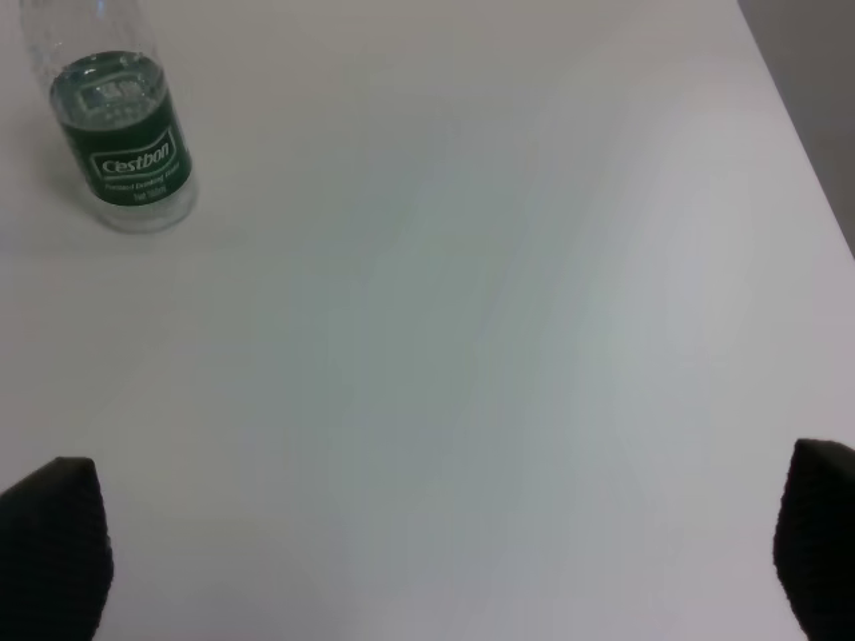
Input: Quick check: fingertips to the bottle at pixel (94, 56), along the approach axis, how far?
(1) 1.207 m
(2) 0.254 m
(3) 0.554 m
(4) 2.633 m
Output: 2
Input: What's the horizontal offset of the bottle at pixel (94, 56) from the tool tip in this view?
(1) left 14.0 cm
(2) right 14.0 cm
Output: 1
